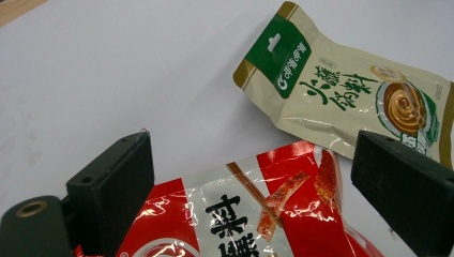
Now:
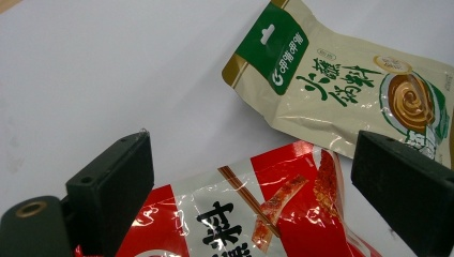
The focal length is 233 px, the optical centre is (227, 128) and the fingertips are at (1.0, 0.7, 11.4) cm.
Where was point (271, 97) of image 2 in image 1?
[276, 99]
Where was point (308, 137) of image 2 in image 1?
[310, 137]
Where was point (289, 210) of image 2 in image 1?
[292, 203]
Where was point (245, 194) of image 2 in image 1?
[251, 188]
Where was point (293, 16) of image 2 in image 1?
[298, 27]
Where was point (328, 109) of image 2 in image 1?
[328, 113]
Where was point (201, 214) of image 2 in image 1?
[210, 206]
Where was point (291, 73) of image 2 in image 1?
[295, 79]
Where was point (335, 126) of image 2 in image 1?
[335, 128]
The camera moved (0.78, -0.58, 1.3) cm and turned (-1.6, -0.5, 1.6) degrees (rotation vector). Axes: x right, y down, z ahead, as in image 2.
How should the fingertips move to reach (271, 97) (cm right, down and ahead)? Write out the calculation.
Same point in image 1: (276, 99)
Lens distortion: small
Corrected for the turn = (276, 99) rotated by (1.6, 0.5, -1.6) degrees = (277, 91)
Parallax in x = 277 − 271 = 6 px, too small to triangulate
Depth ≈ 16.7 cm
Right of the camera = (x − centre x) × depth ÷ focal length = (271 − 227) × 16.7 ÷ 233 = 3.2 cm
Down from the camera = (y − centre y) × depth ÷ focal length = (97 − 128) × 16.7 ÷ 233 = -2.2 cm
From the fingertips = (right, down, depth) − fingertips = (3.2, -2.2, 16.7) − (1.0, 0.7, 11.4) = (2.2, -2.9, 5.3) cm
If I closed now, would that point be between the fingertips? no
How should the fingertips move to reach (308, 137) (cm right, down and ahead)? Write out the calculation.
Same point in image 1: (310, 137)
Lens distortion: small
Corrected for the turn = (310, 137) rotated by (1.6, 0.5, -1.6) degrees = (312, 128)
Parallax in y = 128 − 137 = -9 px, too small to triangulate
Depth ≈ 16.0 cm
Right of the camera = (x − centre x) × depth ÷ focal length = (308 − 227) × 16.0 ÷ 233 = 5.6 cm
Down from the camera = (y − centre y) × depth ÷ focal length = (137 − 128) × 16.0 ÷ 233 = 0.6 cm
From the fingertips = (right, down, depth) − fingertips = (5.6, 0.6, 16.0) − (1.0, 0.7, 11.4) = (4.6, -0.1, 4.6) cm
If I closed now, would that point be between the fingertips? no
